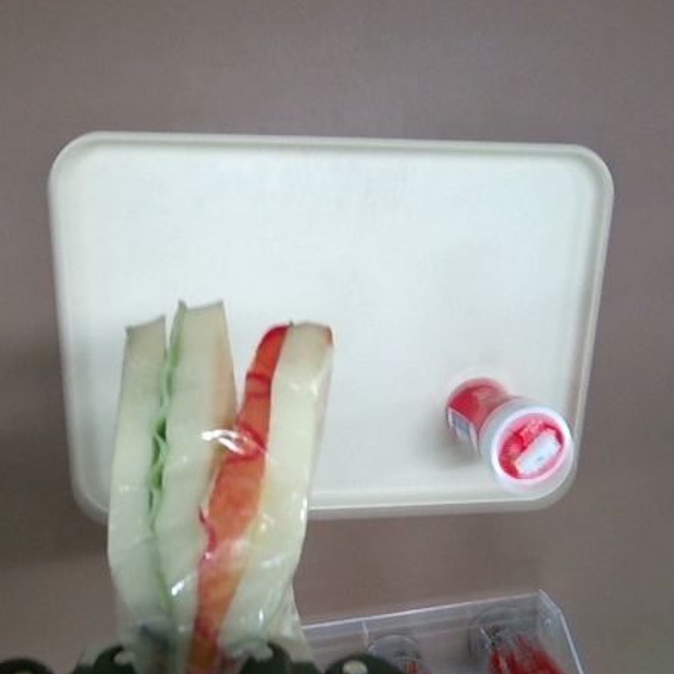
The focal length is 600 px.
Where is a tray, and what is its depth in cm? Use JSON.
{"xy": [330, 290], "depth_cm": 41.7}
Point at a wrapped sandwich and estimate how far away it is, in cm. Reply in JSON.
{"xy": [221, 490], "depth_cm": 14.1}
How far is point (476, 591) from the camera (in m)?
0.494
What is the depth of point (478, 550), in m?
0.484
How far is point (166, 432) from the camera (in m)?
0.152
